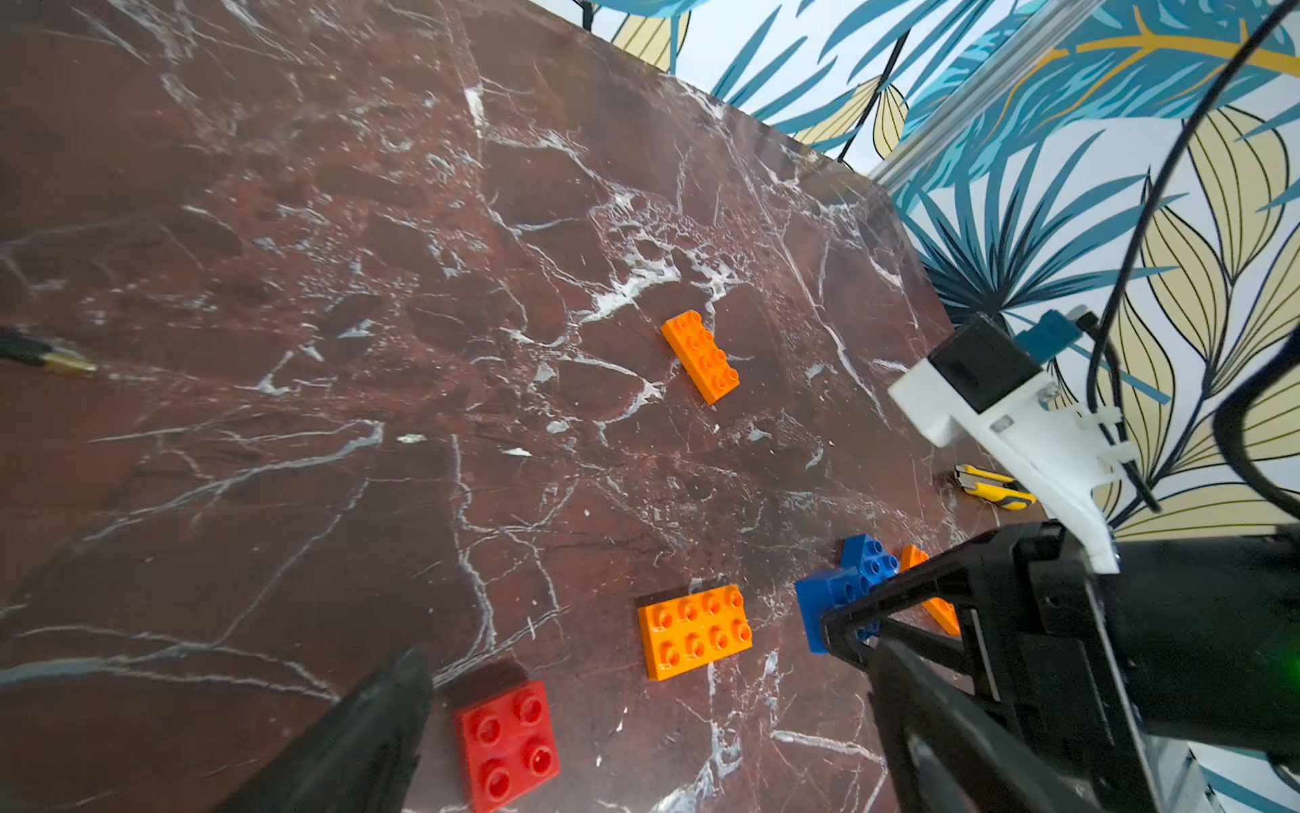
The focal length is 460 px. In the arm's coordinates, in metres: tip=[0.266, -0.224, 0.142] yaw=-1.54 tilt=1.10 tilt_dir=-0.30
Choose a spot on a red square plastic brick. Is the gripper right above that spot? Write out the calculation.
Red square plastic brick: at (503, 730)
Going straight down, the gripper lands at: (479, 679)
Error right in the picture ≈ 0.006 m
Error up in the picture ≈ -0.016 m
Picture right, in the arm's axes = (cos(yaw), sin(yaw)) = (cos(-1.54), sin(-1.54)) = (0.031, -1.000)
Picture up, in the arm's axes = (-sin(yaw), cos(yaw)) = (1.000, 0.031)
Move = error right * picture right + error up * picture up = 0.006 * (0.031, -1.000) + (-0.016) * (1.000, 0.031) = (-0.016, -0.006) m
Goal = tip + move = (0.266, -0.224) + (-0.016, -0.006) = (0.250, -0.230) m
Length of the move = sqrt((-0.016)^2 + (-0.006)^2) = 0.017 m
Lined up (within 0.02 m)? 0.017 < 0.02, so yes
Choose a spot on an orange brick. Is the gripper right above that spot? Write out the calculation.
Orange brick: at (697, 631)
Going straight down, the gripper lands at: (479, 679)
Error right in the picture ≈ 0.105 m
Error up in the picture ≈ 0.022 m
Picture right, in the arm's axes = (cos(yaw), sin(yaw)) = (cos(-1.54), sin(-1.54)) = (0.031, -1.000)
Picture up, in the arm's axes = (-sin(yaw), cos(yaw)) = (1.000, 0.031)
Move = error right * picture right + error up * picture up = 0.105 * (0.031, -1.000) + 0.022 * (1.000, 0.031) = (0.025, -0.104) m
Goal = tip + move = (0.266, -0.224) + (0.025, -0.104) = (0.291, -0.328) m
Length of the move = sqrt(0.025^2 + (-0.104)^2) = 0.107 m
Lined up (within 0.02 m)? 0.107 >= 0.02, so no
